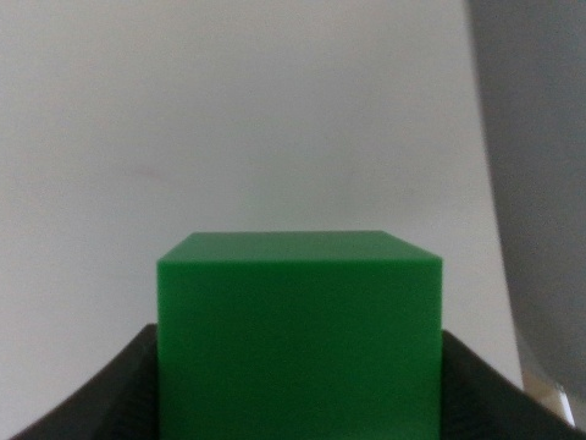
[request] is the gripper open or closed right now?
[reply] it's partly open, with its dark fingers on either side of a block.
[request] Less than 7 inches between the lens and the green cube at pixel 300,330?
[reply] Yes
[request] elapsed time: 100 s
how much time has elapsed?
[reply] 100 seconds have elapsed.
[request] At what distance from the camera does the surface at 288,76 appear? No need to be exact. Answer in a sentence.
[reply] The distance from the camera to the surface at 288,76 is 7 inches.
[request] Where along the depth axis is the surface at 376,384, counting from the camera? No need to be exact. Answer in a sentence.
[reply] The distance from the camera to the surface at 376,384 is 4 inches.
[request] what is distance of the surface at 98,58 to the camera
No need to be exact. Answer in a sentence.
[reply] From where the picture was taken, the surface at 98,58 is about 7 inches away.
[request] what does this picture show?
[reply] a green block sits between two dark gripper fingers, with a plain pale surface behind it and a grey area on the right.
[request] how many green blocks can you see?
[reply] just one
